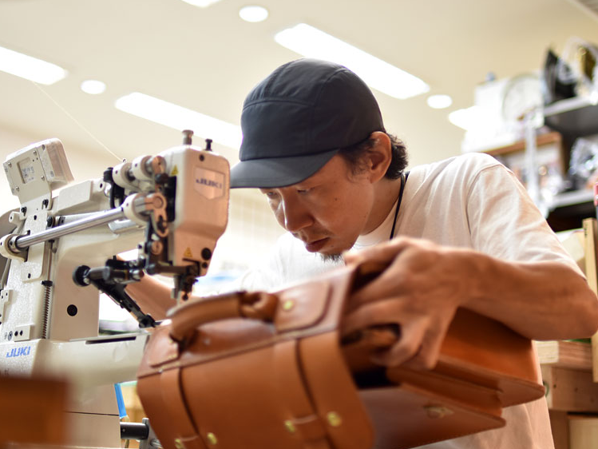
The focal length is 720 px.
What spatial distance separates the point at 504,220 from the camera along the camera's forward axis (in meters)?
1.29

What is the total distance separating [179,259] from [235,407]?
1.33 ft

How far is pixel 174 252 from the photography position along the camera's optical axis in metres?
1.25

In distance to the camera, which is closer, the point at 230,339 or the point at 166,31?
the point at 230,339

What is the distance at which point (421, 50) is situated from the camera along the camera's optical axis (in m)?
5.26

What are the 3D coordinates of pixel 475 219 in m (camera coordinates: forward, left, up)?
(1.40, -0.35, 0.01)

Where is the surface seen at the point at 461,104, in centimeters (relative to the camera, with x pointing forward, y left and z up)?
(619, -141, 104)

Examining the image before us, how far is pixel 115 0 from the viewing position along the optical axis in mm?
4458

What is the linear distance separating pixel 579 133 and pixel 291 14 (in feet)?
6.76

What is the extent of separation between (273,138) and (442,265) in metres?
0.65

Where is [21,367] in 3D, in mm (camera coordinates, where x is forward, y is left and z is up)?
(1462, 565, -291)

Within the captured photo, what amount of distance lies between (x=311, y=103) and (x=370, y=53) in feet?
13.2

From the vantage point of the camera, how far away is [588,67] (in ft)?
11.8

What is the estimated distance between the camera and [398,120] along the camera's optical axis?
6500 mm

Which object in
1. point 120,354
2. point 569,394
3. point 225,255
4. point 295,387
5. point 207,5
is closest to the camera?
point 295,387

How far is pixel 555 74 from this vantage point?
12.1 feet

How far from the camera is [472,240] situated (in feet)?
4.70

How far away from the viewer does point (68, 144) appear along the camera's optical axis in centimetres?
697

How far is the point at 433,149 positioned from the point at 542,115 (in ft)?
12.2

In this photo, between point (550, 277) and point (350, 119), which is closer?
point (550, 277)

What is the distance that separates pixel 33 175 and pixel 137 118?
4.86m

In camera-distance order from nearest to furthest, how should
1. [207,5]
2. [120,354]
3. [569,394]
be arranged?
[120,354] → [569,394] → [207,5]

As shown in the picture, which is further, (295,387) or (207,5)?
(207,5)
